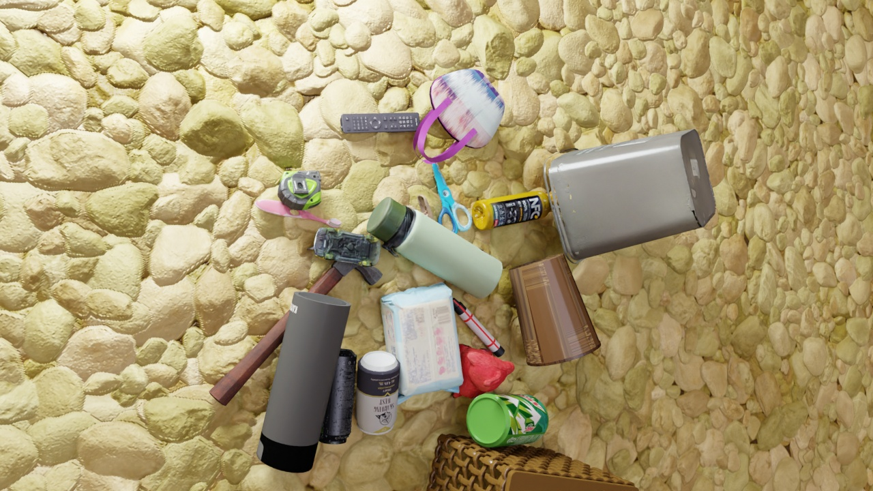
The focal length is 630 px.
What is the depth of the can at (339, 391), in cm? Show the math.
Edges: (353, 351), (331, 444)
Real size parallel to the image plane: about 14.4 cm
Apparent size = sqrt((353 - 331)^2 + (444 - 351)^2) = 96 px
Depth = focal length * real size / apparent size = 630 * 14.4 / 96 = 94.5 cm
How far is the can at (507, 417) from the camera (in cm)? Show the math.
Edges: (466, 420), (548, 420)
Real size parallel to the image plane: about 13.7 cm
Apparent size = 548 - 466 = 82 px
Depth = focal length * real size / apparent size = 630 * 13.7 / 82 = 105.3 cm
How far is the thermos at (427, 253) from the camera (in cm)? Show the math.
Edges: (371, 213), (499, 281)
Real size parallel to the image plane: about 23.4 cm
Apparent size = sqrt((499 - 371)^2 + (281 - 213)^2) = 145 px
Depth = focal length * real size / apparent size = 630 * 23.4 / 145 = 101.7 cm
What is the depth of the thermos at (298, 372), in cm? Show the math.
Edges: (323, 295), (282, 471)
Real size parallel to the image plane: about 25.7 cm
Apparent size = sqrt((323 - 282)^2 + (471 - 295)^2) = 181 px
Depth = focal length * real size / apparent size = 630 * 25.7 / 181 = 89.5 cm
